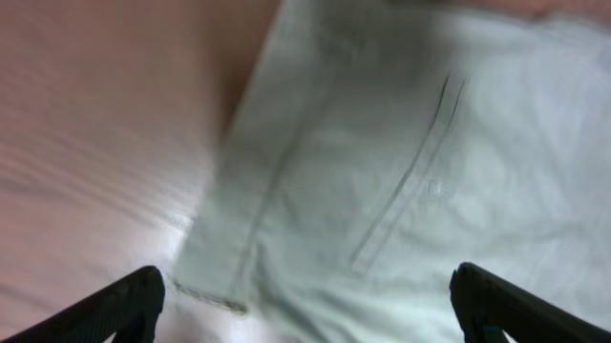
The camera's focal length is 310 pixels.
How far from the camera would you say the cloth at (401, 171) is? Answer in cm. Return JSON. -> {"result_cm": 20}
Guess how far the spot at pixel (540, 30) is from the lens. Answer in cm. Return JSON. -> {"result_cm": 19}
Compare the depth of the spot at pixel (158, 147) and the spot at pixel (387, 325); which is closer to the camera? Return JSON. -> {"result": "spot at pixel (158, 147)"}
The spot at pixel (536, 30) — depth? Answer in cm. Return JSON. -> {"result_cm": 19}
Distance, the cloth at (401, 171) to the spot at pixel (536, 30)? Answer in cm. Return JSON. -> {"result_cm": 12}
